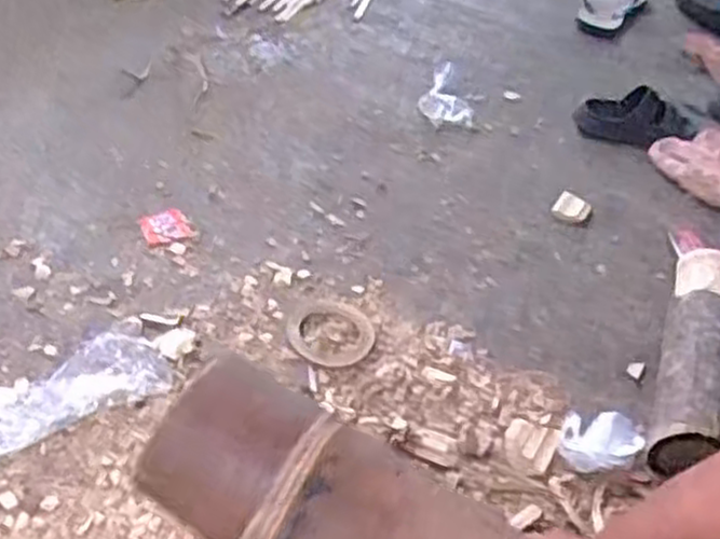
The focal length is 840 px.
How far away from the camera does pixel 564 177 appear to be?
1220 millimetres

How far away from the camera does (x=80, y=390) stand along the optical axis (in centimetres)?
81.0

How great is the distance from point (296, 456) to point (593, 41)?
1486mm

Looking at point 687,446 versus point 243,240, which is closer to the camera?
point 687,446

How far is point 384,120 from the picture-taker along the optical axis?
129.8 centimetres

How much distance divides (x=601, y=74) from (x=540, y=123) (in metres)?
0.31

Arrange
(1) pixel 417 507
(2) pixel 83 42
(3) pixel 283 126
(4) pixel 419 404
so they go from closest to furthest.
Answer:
(1) pixel 417 507 < (4) pixel 419 404 < (3) pixel 283 126 < (2) pixel 83 42

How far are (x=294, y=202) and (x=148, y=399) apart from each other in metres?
0.37

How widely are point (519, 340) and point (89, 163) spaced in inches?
24.02

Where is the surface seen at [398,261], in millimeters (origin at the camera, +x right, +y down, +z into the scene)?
(47, -10, 1028)

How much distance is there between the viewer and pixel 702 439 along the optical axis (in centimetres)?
77.8

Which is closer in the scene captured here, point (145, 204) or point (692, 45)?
point (145, 204)

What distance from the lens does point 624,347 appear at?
3.139ft

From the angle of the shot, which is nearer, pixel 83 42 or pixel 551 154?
pixel 551 154

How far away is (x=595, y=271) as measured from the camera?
1.07m

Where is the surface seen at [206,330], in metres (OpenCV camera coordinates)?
(-0.165, 0.066, 0.905)

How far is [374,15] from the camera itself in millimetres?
1611

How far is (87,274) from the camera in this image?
3.075 ft

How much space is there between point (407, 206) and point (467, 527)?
816mm

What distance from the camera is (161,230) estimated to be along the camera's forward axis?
1022 millimetres

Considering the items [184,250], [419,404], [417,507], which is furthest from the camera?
[184,250]

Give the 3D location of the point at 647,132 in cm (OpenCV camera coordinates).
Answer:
(45.5, -21.8, 135.2)

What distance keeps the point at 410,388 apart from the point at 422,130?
53.8 cm
